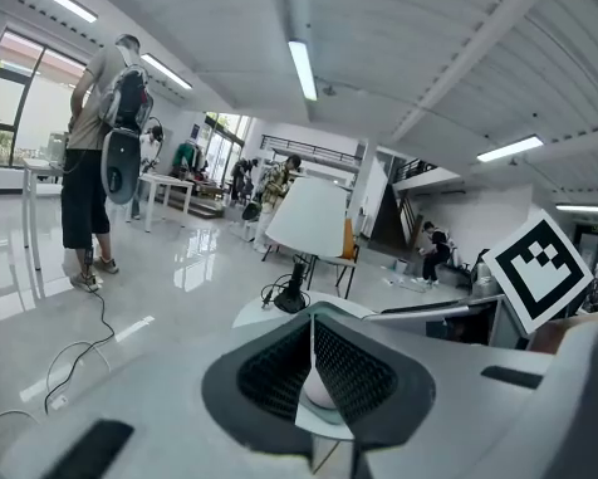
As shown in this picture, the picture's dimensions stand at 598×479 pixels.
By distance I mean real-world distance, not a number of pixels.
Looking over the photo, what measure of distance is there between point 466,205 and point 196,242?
19.840 ft

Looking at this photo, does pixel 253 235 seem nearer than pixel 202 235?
No

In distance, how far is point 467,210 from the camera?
388.1 centimetres

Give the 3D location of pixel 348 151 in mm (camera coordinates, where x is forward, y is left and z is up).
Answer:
(3897, -1105, 1966)

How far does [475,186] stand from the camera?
364.6 cm

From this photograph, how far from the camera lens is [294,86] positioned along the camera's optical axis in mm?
2567

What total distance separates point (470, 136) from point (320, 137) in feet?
9.803

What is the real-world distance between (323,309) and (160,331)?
1066 millimetres

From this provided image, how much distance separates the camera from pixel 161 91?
2973 millimetres

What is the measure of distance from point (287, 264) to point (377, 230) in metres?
3.541

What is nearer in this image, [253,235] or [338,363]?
[338,363]

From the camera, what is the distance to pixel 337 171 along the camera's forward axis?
3.548 metres

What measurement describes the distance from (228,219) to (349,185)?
2673mm

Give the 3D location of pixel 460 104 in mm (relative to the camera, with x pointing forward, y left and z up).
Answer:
(1651, -2124, 1739)

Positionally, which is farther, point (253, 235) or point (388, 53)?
point (253, 235)

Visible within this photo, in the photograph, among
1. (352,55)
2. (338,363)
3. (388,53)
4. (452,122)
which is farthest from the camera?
(452,122)

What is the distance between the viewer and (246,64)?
7.182 ft

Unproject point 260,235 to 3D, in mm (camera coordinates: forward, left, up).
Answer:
(2673, 542, 50)

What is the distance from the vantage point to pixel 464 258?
3.825 metres

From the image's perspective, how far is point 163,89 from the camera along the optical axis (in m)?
3.011

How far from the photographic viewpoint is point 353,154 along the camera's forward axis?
3.905 metres

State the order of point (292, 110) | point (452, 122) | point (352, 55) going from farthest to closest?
1. point (292, 110)
2. point (452, 122)
3. point (352, 55)

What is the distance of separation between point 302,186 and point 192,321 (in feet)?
4.084
